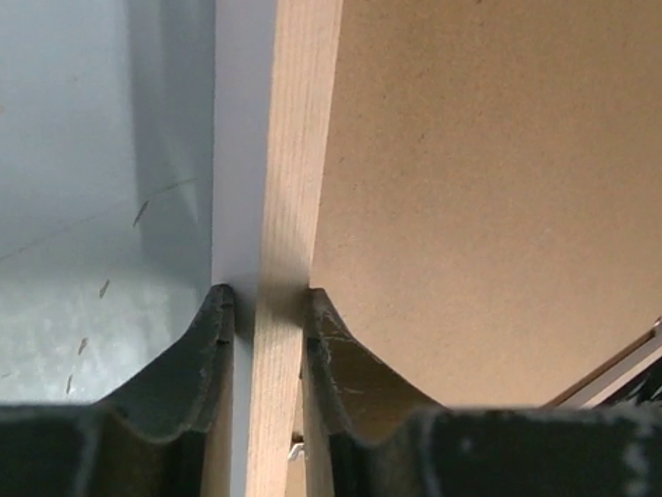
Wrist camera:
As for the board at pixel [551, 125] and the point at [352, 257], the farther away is the board at pixel [551, 125].
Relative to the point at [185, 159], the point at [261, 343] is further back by 2.0 centimetres.
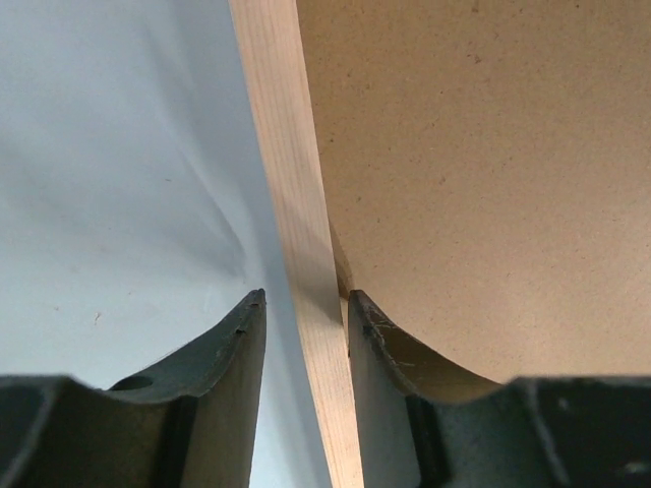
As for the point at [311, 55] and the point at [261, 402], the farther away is the point at [261, 402].
